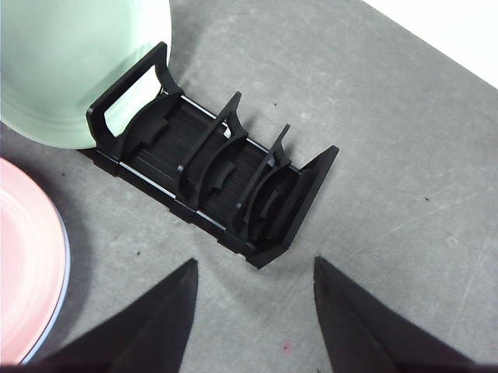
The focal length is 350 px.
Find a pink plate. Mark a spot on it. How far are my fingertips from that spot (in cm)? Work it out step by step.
Where the fingertips would meet: at (258, 269), depth ≈ 12.3 cm
Pink plate: at (35, 246), depth ≈ 29.1 cm
Ahead = object depth - fingertip depth = 29.1 - 12.3 = 16.8 cm
Right of the fingertips ≈ -18.2 cm
Down from the fingertips ≈ 2.1 cm
Total distance = √(ahead² + right² + down²) = √(16.8² + (-18.2)² + 2.1²) = 24.9 cm
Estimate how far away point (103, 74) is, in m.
0.34
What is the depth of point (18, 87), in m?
0.27
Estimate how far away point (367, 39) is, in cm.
54.0
